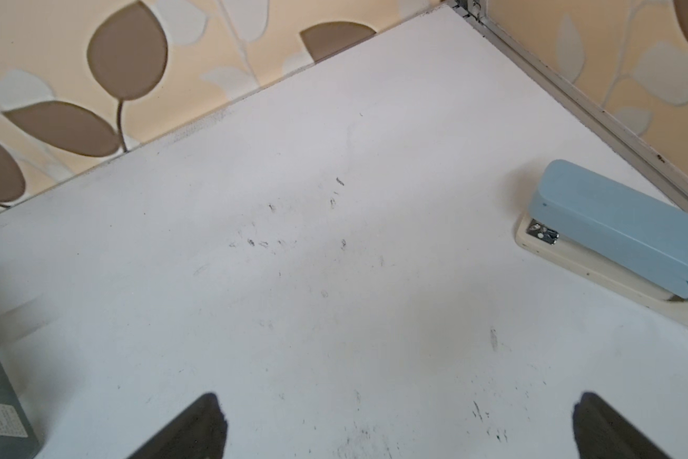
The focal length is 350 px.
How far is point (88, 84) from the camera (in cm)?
41.7
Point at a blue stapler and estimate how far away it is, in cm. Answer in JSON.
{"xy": [672, 262], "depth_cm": 20.1}
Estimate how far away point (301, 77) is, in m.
0.468
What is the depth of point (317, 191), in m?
0.354
